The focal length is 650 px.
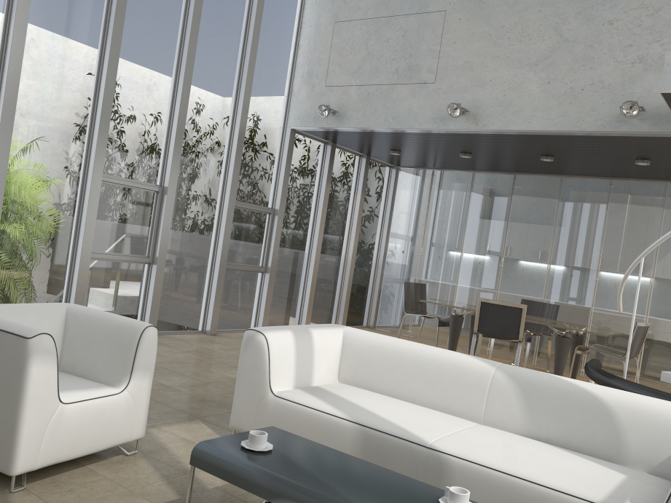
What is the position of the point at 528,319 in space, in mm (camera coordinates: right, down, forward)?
(2249, 790, 7527)

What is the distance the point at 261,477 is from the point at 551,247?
753 centimetres

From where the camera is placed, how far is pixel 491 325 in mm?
7189

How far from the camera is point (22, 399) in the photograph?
2.73 metres

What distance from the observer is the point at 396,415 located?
11.6 ft

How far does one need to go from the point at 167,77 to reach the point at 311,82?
204cm

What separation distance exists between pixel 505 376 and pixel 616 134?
3464mm

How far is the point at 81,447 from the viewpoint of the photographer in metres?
3.04

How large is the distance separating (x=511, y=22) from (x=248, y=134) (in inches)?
129

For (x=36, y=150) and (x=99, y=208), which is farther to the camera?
(x=99, y=208)

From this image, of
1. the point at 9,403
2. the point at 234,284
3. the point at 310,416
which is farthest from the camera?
the point at 234,284

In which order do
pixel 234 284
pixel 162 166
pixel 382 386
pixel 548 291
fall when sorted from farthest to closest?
pixel 548 291 → pixel 234 284 → pixel 162 166 → pixel 382 386

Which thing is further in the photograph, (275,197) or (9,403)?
(275,197)

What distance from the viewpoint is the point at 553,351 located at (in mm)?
8935

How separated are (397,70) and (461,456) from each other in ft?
17.8

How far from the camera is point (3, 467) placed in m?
2.75

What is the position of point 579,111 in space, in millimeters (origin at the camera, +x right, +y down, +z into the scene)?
(2362, -1354, 6266)

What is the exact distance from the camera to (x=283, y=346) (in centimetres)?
383

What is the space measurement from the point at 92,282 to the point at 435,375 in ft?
13.0

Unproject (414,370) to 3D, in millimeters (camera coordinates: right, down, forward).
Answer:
(481, 727, 3952)

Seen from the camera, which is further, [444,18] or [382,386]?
[444,18]

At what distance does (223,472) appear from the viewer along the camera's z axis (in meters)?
2.47

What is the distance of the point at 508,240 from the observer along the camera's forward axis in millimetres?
9396
